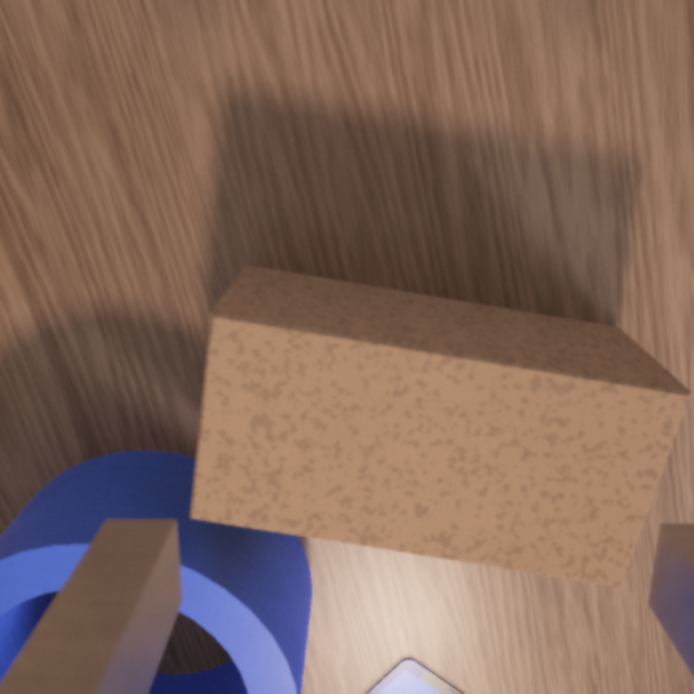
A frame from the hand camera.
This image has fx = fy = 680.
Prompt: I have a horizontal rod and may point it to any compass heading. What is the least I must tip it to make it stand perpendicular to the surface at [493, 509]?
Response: About 90°.

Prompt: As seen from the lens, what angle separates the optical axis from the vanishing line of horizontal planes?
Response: About 70°.

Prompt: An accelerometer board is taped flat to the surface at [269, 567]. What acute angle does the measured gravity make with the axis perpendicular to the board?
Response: About 90°.

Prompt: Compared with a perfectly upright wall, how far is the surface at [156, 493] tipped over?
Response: About 0°.

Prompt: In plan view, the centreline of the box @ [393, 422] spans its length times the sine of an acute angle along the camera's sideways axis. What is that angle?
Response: About 86°.

